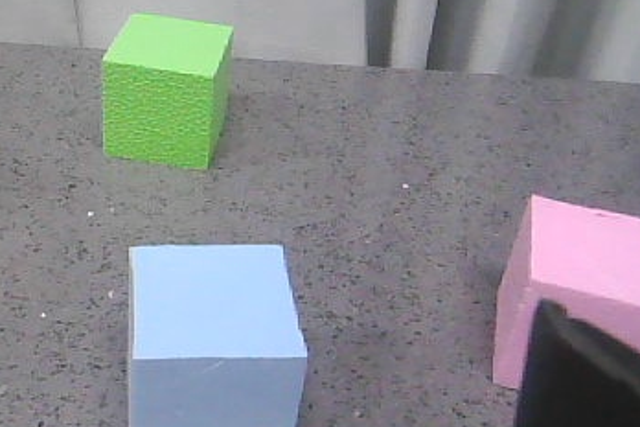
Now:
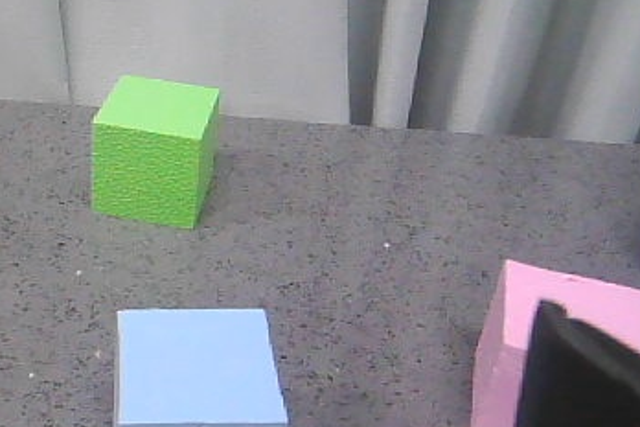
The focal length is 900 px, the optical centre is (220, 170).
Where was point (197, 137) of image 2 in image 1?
[210, 75]
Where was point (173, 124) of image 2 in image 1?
[186, 62]
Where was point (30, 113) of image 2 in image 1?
[38, 56]
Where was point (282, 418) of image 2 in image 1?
[302, 353]
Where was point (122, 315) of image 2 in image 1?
[135, 252]
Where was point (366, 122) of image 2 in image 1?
[384, 63]
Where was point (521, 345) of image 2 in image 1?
[548, 280]
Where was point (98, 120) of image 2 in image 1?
[107, 59]
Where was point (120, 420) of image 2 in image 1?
[134, 357]
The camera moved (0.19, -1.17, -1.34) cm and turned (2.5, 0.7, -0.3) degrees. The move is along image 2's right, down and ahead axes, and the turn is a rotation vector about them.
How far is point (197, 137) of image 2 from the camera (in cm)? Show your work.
Match in image 1: (210, 75)
Lens distortion: small
Corrected for the turn = (210, 75) rotated by (-2.5, -0.7, 0.3) degrees = (199, 114)
Shift in y = 114 - 137 = -23 px
Pixels from centre = 114 - 170 = -56 px
Depth = (focal length * move down - pixels from centre * move ahead) / shift = (900 * (-1.17) - (-56) * (-1.34)) / (-23) = (-1053 - 75.04) / (-23) = -1128.04 / (-23) = 49.0 cm
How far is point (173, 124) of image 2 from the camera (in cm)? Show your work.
Match in image 1: (186, 62)
Lens distortion: small
Corrected for the turn = (186, 62) rotated by (-2.5, -0.7, 0.3) degrees = (176, 101)
Shift in y = 101 - 124 = -23 px
Pixels from centre = 101 - 170 = -69 px
Depth = (focal length * move down - pixels from centre * move ahead) / shift = (900 * (-1.17) - (-69) * (-1.34)) / (-23) = (-1053 - 92.46) / (-23) = -1145.46 / (-23) = 49.8 cm
